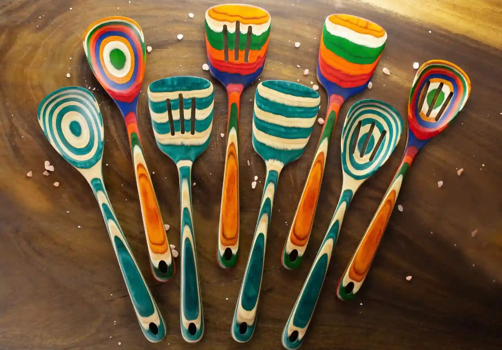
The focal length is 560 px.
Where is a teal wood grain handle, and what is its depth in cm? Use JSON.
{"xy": [189, 263], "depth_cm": 64.1}
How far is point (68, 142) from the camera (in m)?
0.675
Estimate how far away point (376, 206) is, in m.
0.702
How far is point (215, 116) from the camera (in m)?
0.706
